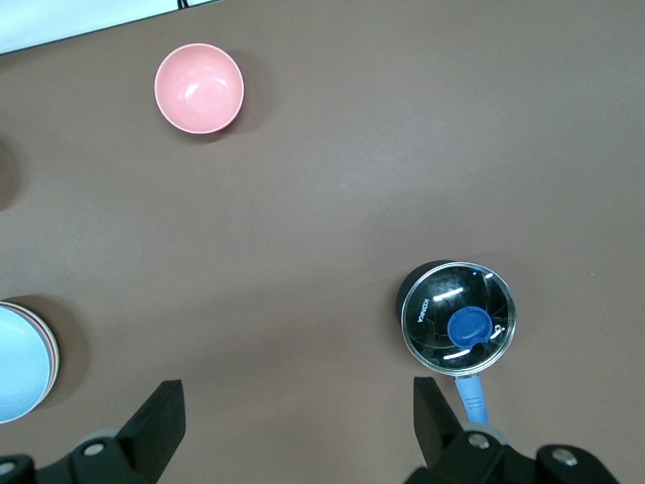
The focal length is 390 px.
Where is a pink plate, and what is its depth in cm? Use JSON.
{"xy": [198, 81], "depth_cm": 61.9}
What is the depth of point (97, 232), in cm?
65.6
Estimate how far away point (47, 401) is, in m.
0.676
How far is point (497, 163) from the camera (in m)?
0.638
